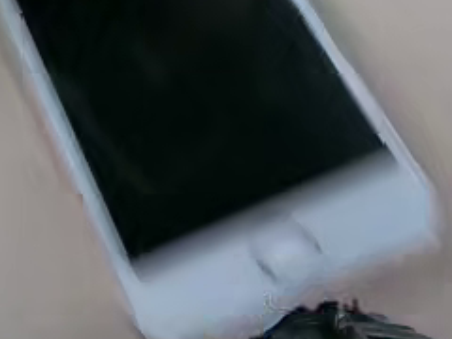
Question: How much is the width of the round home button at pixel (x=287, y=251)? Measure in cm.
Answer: 1.1 centimetres

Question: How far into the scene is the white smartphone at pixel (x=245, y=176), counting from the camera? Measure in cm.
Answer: Roughly 13.4 centimetres.

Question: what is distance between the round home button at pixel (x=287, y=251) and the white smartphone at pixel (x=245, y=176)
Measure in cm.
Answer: It comes to 1.6 centimetres.

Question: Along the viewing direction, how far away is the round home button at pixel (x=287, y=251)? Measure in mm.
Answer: 130 millimetres or so.

